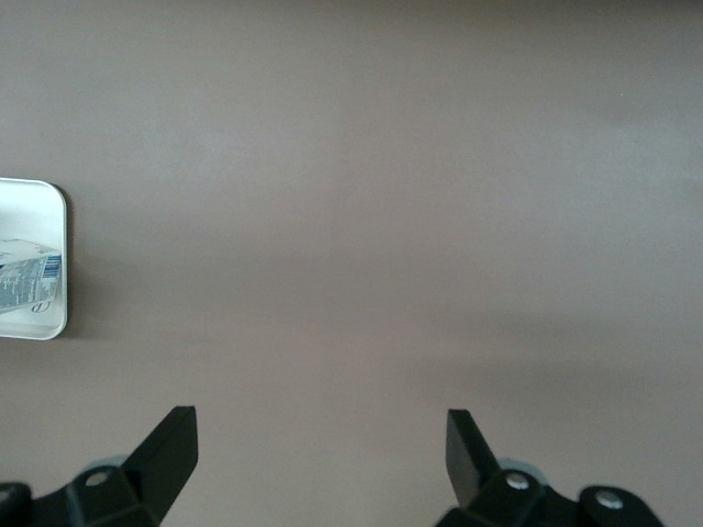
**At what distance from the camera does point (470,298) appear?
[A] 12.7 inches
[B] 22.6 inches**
[B] 22.6 inches

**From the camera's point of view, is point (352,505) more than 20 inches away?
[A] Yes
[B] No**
[A] Yes

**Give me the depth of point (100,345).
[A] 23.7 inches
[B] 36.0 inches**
[A] 23.7 inches

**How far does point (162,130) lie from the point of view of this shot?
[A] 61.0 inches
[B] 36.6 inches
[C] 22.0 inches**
[C] 22.0 inches

